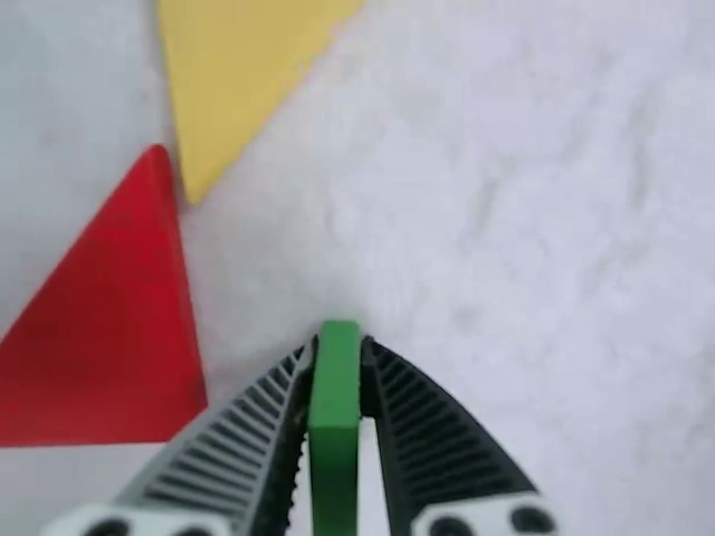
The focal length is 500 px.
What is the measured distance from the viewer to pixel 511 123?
0.328 feet

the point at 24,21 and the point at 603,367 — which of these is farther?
the point at 603,367

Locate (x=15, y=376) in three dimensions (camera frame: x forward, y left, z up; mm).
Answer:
(113, 76, -24)

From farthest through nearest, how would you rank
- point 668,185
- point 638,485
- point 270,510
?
point 638,485 > point 668,185 > point 270,510

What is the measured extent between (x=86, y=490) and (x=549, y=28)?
15.1 centimetres

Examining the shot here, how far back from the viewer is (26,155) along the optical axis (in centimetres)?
10.3

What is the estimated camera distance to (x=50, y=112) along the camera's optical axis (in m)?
0.101

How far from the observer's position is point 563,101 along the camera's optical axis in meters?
0.099

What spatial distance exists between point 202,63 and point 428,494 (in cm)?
8.1

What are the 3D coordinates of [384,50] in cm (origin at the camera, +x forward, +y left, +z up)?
(9.6, -0.5, 4.1)

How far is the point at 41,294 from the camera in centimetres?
10.7

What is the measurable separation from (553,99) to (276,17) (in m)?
0.054

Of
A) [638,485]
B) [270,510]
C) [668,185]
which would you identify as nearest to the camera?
[270,510]

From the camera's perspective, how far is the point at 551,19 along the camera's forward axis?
0.094 meters

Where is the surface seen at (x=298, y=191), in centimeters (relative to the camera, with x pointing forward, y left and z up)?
(10.5, 1.2, 1.6)

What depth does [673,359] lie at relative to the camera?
11.6 cm

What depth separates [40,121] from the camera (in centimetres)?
10.1

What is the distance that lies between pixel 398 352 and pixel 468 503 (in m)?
0.046

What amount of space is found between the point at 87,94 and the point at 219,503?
0.080 m

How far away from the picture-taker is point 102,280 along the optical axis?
10.4 centimetres

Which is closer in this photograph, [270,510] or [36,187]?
[270,510]

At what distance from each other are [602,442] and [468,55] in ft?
0.311
